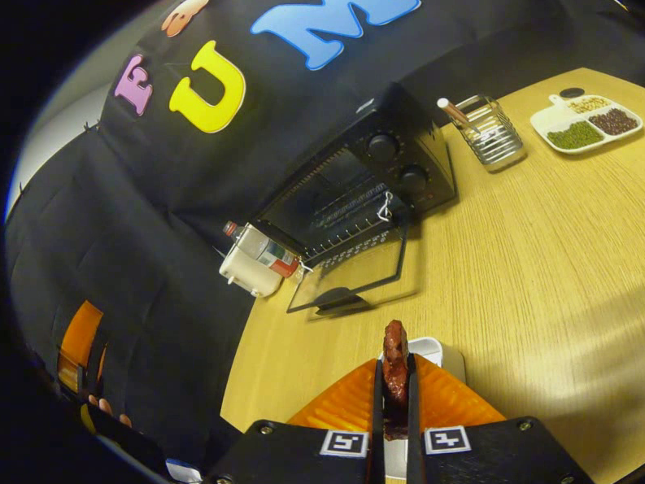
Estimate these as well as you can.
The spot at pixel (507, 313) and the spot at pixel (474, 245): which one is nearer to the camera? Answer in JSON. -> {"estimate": "spot at pixel (507, 313)"}
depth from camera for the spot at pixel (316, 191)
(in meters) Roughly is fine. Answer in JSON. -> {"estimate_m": 0.58}
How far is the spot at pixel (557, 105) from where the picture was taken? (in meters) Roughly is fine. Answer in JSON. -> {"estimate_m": 0.22}
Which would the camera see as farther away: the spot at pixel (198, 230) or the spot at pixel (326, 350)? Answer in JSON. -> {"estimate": "spot at pixel (198, 230)"}
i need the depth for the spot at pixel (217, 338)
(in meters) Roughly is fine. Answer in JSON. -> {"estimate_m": 1.20}
